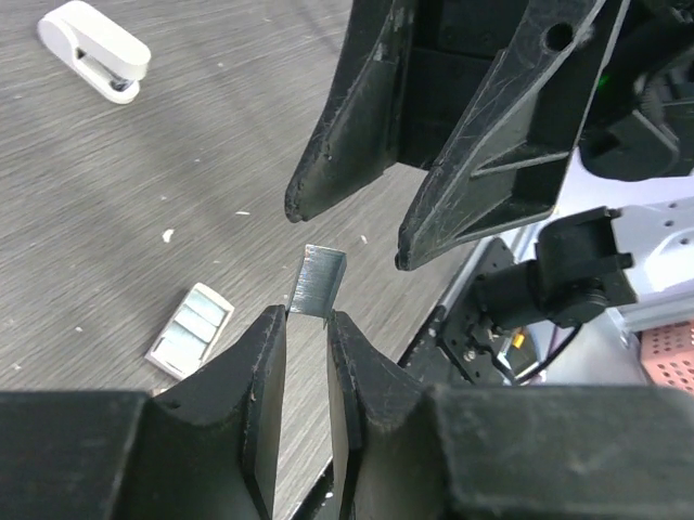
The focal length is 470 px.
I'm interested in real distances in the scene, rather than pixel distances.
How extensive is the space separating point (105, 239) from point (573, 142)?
0.250 metres

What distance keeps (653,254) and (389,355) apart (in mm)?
218

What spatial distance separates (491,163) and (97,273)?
22.5 cm

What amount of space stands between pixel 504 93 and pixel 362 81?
49mm

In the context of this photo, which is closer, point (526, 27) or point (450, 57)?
point (526, 27)

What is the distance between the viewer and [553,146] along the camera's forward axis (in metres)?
0.174

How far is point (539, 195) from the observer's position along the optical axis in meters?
0.183

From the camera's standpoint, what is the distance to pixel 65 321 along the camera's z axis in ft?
0.802

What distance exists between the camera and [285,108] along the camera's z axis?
1.391 ft

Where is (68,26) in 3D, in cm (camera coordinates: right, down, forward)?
(-17.2, -14.5, 27.5)

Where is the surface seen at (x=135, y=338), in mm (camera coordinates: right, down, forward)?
(-125, 46, 266)

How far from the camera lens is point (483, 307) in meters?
0.493

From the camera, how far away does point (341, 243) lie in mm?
411

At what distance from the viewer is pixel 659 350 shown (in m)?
0.747

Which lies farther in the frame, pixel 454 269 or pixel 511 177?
pixel 454 269

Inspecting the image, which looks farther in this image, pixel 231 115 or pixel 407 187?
pixel 407 187

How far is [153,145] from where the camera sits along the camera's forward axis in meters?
0.318

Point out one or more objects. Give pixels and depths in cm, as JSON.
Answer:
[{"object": "staples", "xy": [318, 280], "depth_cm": 13.8}]
